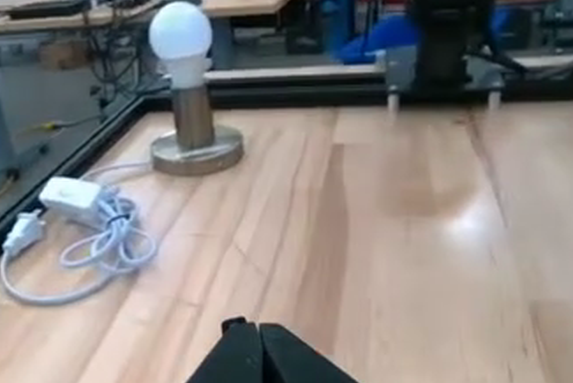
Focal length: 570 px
What gripper opening do I need for the white bulb at <177, 30>? No need to be exact.
57 mm
